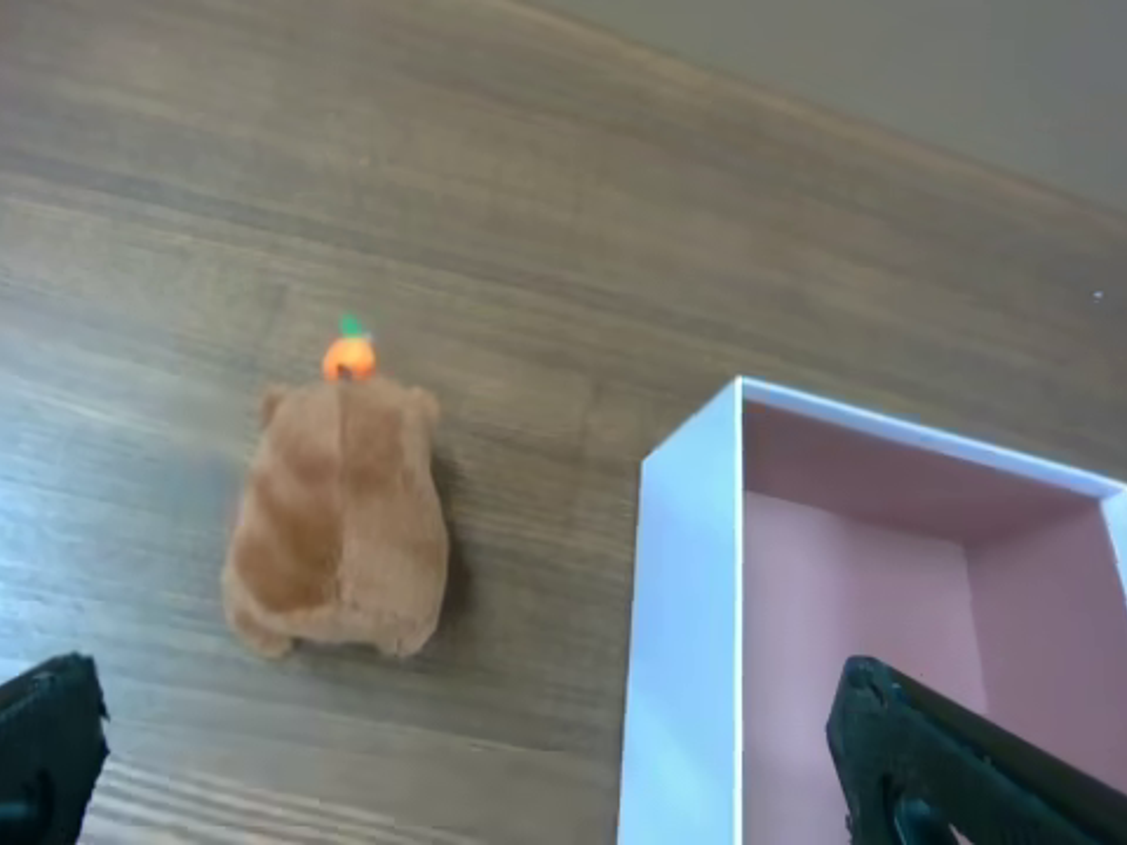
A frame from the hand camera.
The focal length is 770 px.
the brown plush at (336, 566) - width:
6.9 centimeters
